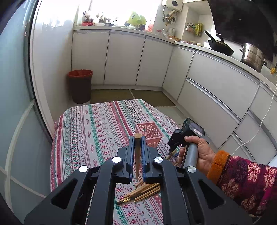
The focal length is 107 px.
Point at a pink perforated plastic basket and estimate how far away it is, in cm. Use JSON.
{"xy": [150, 133], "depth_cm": 41.3}
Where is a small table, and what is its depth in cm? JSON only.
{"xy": [72, 138], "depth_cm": 36.4}
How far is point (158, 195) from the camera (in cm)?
25.8
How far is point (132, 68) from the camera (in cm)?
119.2
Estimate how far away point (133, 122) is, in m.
0.517
